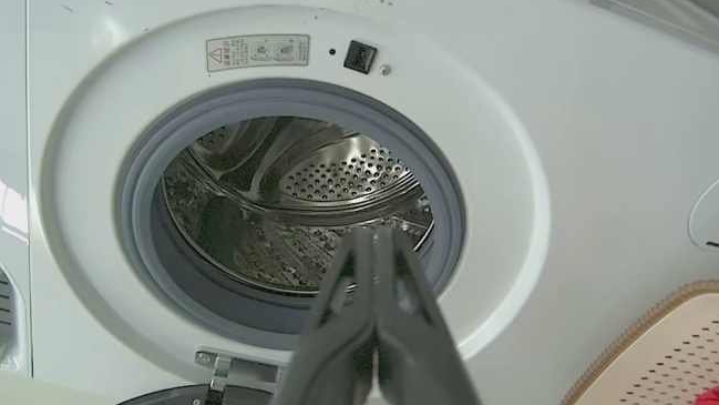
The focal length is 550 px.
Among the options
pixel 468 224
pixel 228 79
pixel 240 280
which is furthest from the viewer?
pixel 240 280

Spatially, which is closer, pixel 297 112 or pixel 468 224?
pixel 297 112

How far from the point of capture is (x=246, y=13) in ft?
1.36

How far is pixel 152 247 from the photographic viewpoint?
0.56m

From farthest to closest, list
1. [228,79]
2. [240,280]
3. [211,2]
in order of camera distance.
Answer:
[240,280] → [228,79] → [211,2]

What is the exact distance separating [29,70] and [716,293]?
1.935 feet

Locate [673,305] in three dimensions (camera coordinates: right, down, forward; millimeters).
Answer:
(291, 96, 499)

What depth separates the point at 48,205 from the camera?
1.670 ft

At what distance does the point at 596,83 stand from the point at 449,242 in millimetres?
205

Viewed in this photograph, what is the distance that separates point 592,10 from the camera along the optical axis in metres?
0.40

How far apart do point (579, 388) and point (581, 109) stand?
31.8 centimetres

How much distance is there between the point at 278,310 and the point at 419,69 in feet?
1.22

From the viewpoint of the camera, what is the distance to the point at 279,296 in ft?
2.31

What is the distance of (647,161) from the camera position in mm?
477

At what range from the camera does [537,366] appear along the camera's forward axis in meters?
0.65

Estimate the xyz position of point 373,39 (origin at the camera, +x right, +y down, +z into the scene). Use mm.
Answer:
(11, -127, 428)

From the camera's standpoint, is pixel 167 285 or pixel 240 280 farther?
pixel 240 280

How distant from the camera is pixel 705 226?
522 millimetres

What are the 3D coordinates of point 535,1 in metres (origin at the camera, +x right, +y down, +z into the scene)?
(0.127, -0.145, 0.394)

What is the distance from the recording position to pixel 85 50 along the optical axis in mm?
415

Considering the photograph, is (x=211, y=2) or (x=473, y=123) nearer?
(x=211, y=2)

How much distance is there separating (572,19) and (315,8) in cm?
19.1

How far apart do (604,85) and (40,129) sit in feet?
1.52
